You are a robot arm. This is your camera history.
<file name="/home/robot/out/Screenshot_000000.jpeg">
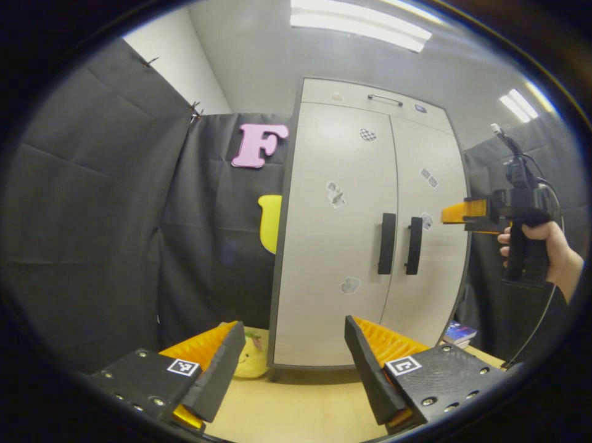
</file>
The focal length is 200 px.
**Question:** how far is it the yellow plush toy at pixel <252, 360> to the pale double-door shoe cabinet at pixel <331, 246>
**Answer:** 0.435 metres

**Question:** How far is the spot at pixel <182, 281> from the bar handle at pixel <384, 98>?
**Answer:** 1.178 metres

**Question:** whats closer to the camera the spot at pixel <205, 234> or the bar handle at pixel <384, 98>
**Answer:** the bar handle at pixel <384, 98>

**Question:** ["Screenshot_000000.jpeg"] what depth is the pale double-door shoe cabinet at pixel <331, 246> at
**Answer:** 0.420 metres

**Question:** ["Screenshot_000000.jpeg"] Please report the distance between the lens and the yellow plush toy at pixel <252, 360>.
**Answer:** 0.415 metres

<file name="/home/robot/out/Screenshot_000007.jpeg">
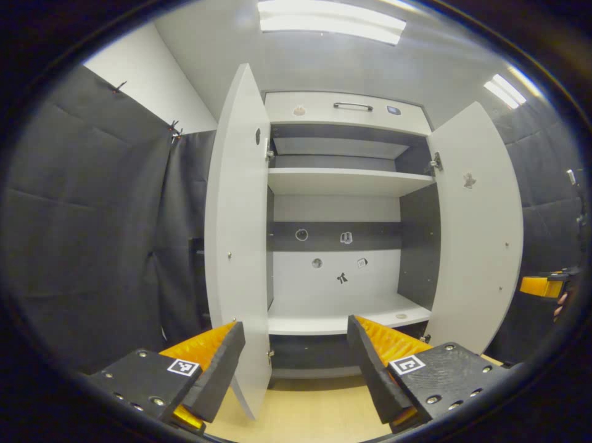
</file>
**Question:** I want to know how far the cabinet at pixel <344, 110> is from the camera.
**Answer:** 0.480 metres

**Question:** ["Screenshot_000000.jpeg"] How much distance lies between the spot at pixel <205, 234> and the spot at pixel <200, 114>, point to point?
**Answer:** 0.952 metres

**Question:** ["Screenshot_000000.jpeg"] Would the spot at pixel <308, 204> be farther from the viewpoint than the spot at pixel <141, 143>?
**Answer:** nope

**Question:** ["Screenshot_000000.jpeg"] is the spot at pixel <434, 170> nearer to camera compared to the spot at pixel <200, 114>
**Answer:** yep

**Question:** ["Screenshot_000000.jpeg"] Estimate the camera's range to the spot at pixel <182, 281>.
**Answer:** 0.794 metres

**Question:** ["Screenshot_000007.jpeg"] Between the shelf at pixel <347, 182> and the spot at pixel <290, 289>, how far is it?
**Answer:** 0.481 metres

